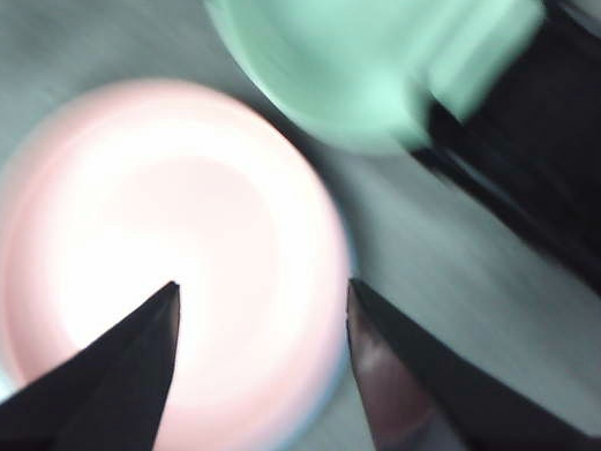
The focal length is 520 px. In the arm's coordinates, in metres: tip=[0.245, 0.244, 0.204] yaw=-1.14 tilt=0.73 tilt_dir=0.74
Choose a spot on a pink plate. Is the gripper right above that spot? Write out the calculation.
Pink plate: pixel (159, 256)
Spot straight below the gripper: (342, 324)
Error right in the picture ~ -0.105 m
Error up in the picture ~ 0.036 m
Picture right, in the arm's axes = (cos(yaw), sin(yaw)) = (cos(-1.14), sin(-1.14)) = (0.418, -0.909)
Picture up, in the arm's axes = (-sin(yaw), cos(yaw)) = (0.909, 0.418)
Move = error right * picture right + error up * picture up = -0.105 * (0.418, -0.909) + 0.036 * (0.909, 0.418) = (-0.011, 0.110) m
Target = tip + move = (0.245, 0.244) + (-0.011, 0.110) = (0.234, 0.354) m
Distance to move = sqrt((-0.011)**2 + 0.110**2) = 0.111 m
Lined up (within 0.02 m)? 0.111 >= 0.02, so no
